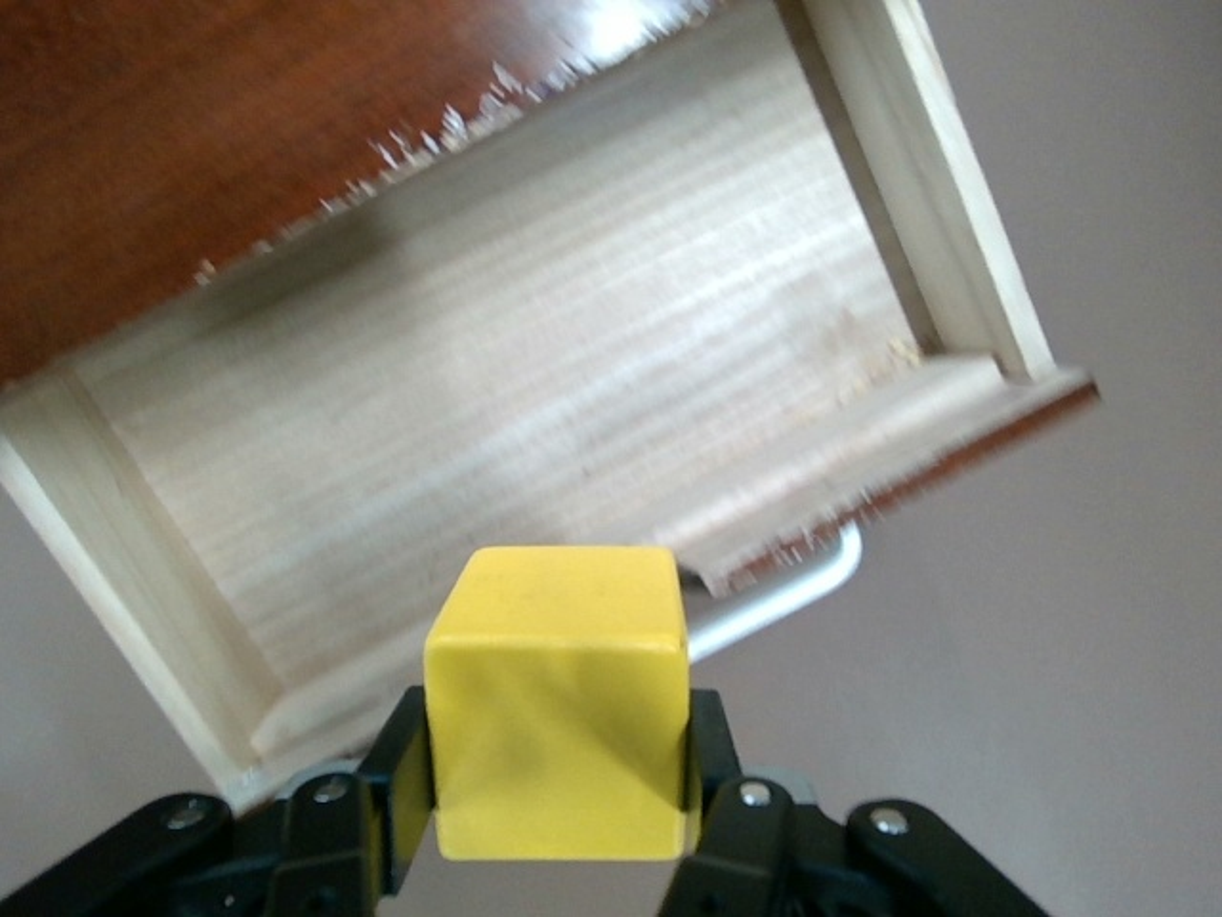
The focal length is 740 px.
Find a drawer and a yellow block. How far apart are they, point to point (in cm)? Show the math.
Drawer: at (707, 310), depth: about 28.7 cm
Yellow block: at (558, 644), depth: about 13.8 cm
Difference in the image plane: about 10.4 cm
Depth difference = 28.7 - 13.8 = 14.9 cm
Straight-line distance = sqrt(difference in the image plane^2 + depth difference^2) = sqrt(10.4^2 + 14.9^2) = 18.2 cm
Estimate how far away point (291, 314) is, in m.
0.274
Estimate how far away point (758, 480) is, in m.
0.266
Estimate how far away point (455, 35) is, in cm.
18.6
